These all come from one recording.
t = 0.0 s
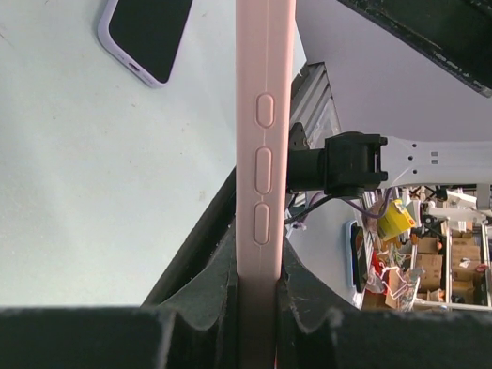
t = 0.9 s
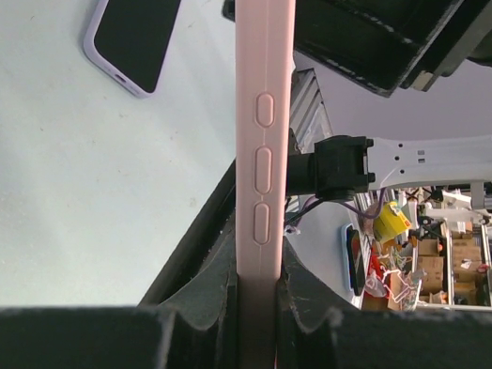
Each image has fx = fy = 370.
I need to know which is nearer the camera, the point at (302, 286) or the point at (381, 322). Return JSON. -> {"answer": "point at (381, 322)"}
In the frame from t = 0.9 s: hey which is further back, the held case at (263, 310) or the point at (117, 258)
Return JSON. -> {"answer": "point at (117, 258)"}
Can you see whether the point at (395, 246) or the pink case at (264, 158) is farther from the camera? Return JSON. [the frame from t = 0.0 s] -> {"answer": "point at (395, 246)"}
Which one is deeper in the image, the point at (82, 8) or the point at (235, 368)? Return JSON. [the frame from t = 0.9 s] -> {"answer": "point at (82, 8)"}
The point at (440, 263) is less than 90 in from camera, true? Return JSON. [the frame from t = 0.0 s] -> {"answer": false}
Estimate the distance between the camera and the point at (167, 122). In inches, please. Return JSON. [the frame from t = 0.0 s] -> {"answer_in": 14.3}
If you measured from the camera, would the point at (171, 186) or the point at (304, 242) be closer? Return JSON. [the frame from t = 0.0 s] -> {"answer": "point at (171, 186)"}
